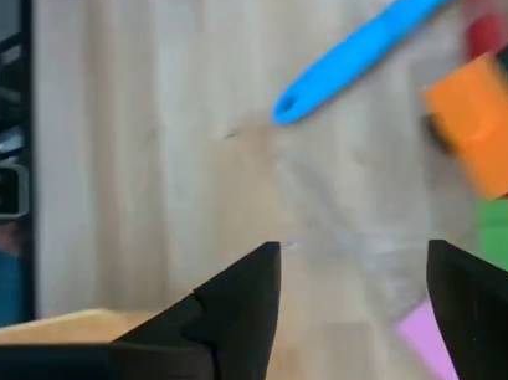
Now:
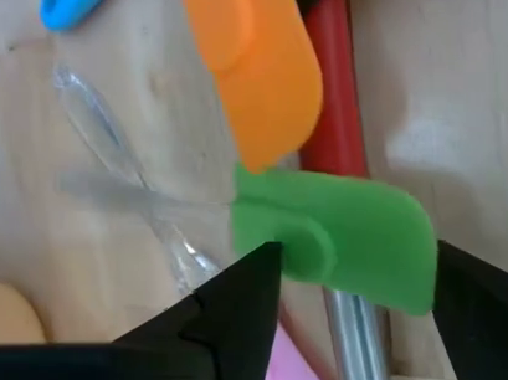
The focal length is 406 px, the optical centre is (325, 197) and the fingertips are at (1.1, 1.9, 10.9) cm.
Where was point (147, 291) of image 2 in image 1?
[339, 311]
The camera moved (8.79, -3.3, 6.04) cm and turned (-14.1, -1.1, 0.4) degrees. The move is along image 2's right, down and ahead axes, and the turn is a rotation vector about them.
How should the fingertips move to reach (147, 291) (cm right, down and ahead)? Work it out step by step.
In image 1: (339, 311)
Lens distortion: small
With the camera's turn undone = (339, 311) rotated by (14.1, 1.1, -0.4) degrees = (347, 208)
Parallax in x = 347 − 147 = 200 px
Pixels from centre = 347 − 325 = 22 px
Depth = (focal length × move right − pixels from centre × move ahead) / parallax = (406 × 8.79 − 22 × 6.04) / 200 = (3568.74 − 132.88) / 200 = 3435.86 / 200 = 17.2 cm
Right of the camera = (x − centre x) × depth / focal length = (147 − 325) × 17.2 / 406 = -7.5 cm
Down from the camera = (y − centre y) × depth / focal length = (291 − 197) × 17.2 / 406 = 4.0 cm
From the fingertips = (right, down, depth) − fingertips = (-7.5, 4.0, 17.2) − (1.1, 1.9, 10.9) = (-8.6, 2.1, 6.3) cm
Between the fingers? no
